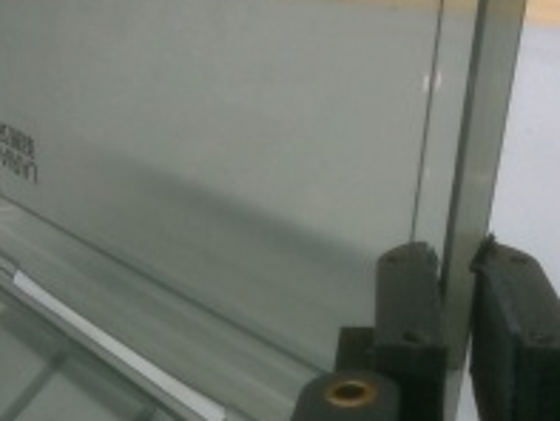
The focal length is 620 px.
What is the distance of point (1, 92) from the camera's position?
219 millimetres

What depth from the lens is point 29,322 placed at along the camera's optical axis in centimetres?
23.6

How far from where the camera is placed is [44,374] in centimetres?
22.1

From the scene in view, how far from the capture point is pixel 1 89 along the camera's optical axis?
21.9 cm

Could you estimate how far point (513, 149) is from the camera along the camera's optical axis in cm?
19.7

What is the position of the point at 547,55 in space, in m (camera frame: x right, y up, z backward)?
(0.098, 0.058, -0.219)

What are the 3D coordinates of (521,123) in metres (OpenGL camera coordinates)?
(0.082, 0.030, -0.203)

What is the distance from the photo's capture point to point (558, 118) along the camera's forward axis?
0.197 metres

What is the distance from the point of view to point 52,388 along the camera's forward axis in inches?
8.45

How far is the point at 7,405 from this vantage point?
0.718 feet

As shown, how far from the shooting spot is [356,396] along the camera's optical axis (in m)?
0.070

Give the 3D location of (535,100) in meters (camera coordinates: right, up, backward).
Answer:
(0.089, 0.039, -0.207)
